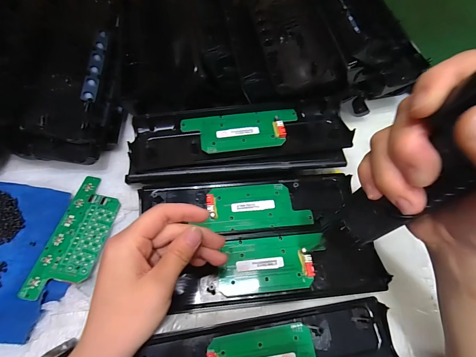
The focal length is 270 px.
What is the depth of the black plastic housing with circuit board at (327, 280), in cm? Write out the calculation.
Edges: (175, 289), (384, 266)
Actual size: about 22.0 cm
Size in the image = sqrt((384 - 175)^2 + (289 - 266)^2) = 210 px
Distance = focal length * actual size / size in the image = 270 * 22.0 / 210 = 28.3 cm
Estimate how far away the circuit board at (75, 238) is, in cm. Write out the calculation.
Edges: (99, 178), (29, 300)
Actual size: about 15.0 cm
Size in the image = sqrt((99 - 29)^2 + (300 - 178)^2) = 141 px
Distance = focal length * actual size / size in the image = 270 * 15.0 / 141 = 28.7 cm
